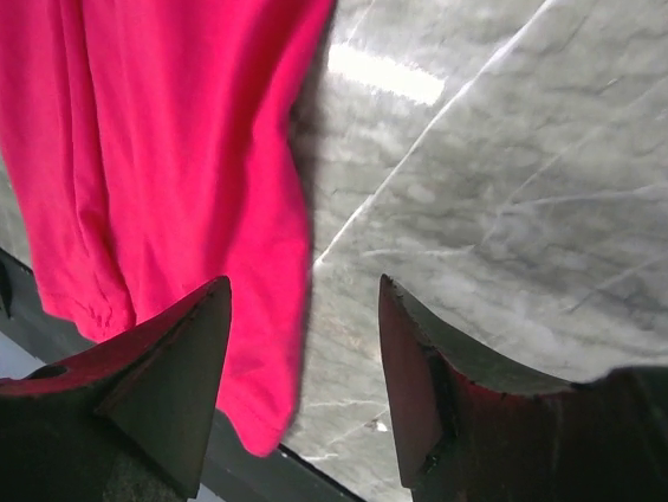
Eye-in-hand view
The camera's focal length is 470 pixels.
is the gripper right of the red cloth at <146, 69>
yes

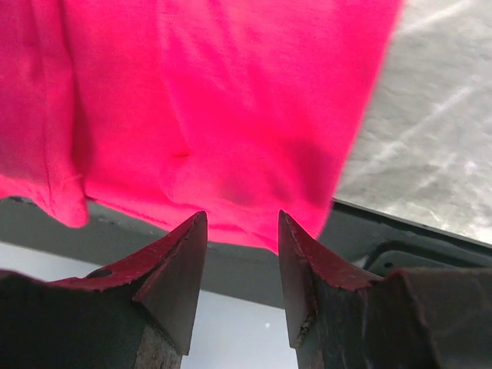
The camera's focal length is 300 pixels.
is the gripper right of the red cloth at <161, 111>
yes

